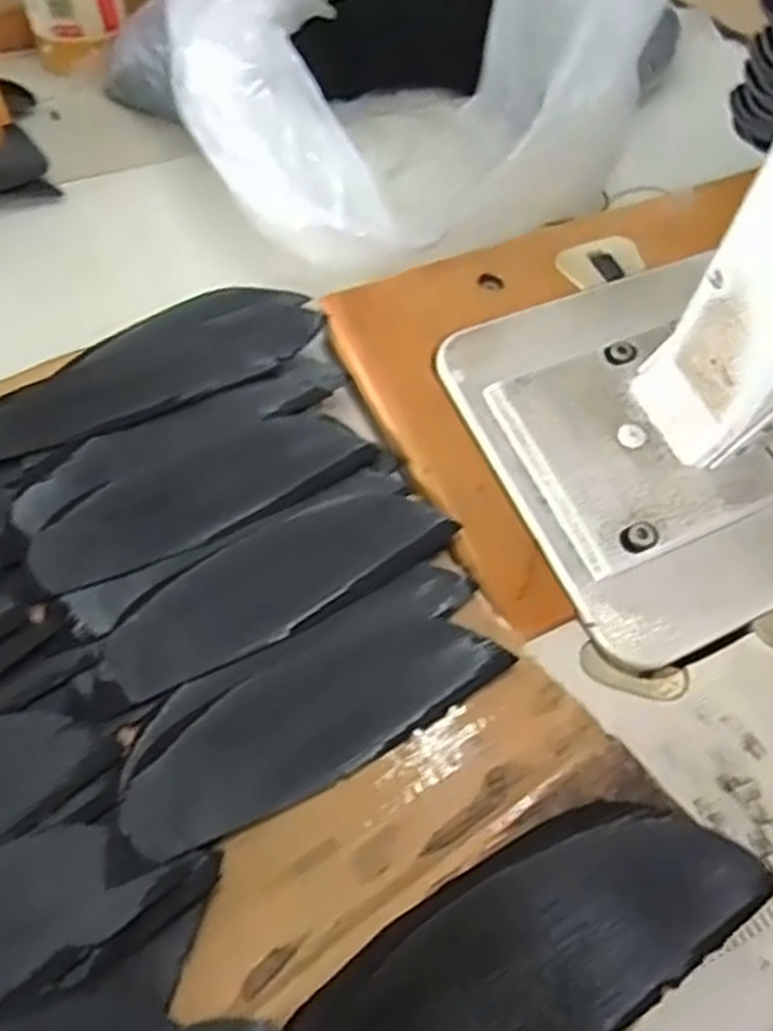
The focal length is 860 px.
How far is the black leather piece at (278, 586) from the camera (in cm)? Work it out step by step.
Edges: (111, 675), (427, 505)
True span ~ 14.0 cm
Span in pixels = sqrt((427 - 111)**2 + (675 - 505)**2) = 359 px
Depth = focal length * true span / span in pixels = 860 * 14.0 / 359 = 33.5 cm
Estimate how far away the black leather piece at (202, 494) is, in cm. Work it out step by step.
Edges: (30, 567), (358, 435)
True span ~ 15.0 cm
Span in pixels = sqrt((358 - 30)**2 + (567 - 435)**2) = 354 px
Depth = focal length * true span / span in pixels = 860 * 15.0 / 354 = 36.4 cm
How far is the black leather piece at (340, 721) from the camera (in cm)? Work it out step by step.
Edges: (123, 830), (467, 630)
True span ~ 14.3 cm
Span in pixels = sqrt((467 - 123)**2 + (830 - 630)**2) = 398 px
Depth = focal length * true span / span in pixels = 860 * 14.3 / 398 = 30.9 cm
